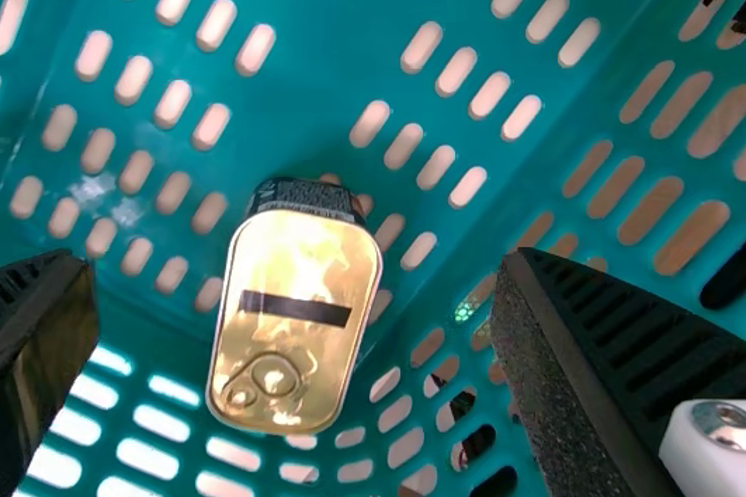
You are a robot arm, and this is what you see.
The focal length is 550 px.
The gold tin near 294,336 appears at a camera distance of 8 inches.
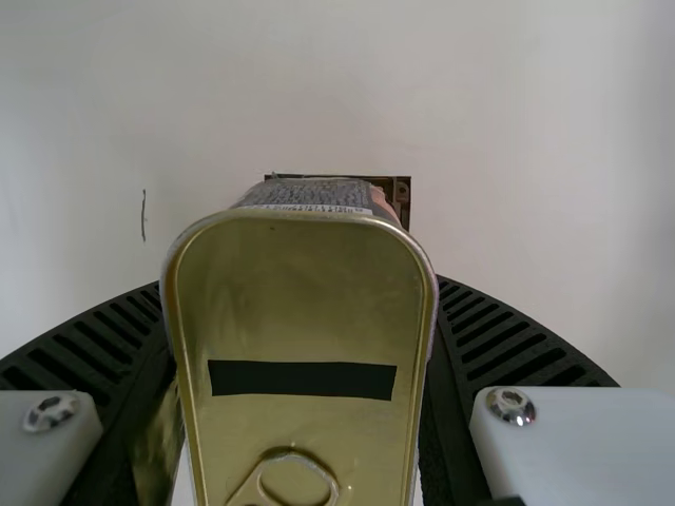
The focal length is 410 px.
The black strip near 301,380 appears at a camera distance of 4 inches.
